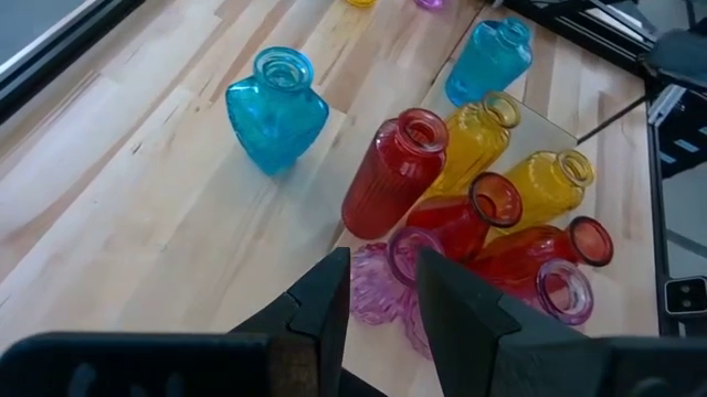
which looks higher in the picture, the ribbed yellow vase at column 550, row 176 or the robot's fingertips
In the picture, the ribbed yellow vase at column 550, row 176 appears higher than the robot's fingertips.

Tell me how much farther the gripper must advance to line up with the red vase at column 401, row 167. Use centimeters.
13.6 cm.

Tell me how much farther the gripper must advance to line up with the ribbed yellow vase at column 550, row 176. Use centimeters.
19.5 cm.

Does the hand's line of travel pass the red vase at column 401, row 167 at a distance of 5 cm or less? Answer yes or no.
yes

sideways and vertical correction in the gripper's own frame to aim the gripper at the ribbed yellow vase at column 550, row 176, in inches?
Go 6.1 in to the right and 1.1 in down.

